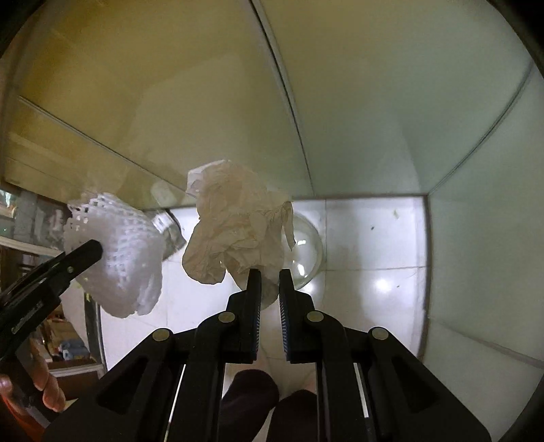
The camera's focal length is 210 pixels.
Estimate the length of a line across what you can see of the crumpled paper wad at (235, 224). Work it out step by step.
Actual size ~ 7.6 cm
Edges: (214, 284), (255, 172)
Size in the image = sqrt((255 - 214)**2 + (284 - 172)**2) = 119 px
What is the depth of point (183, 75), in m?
0.161
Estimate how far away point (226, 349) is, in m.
0.062
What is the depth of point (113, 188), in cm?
48.3
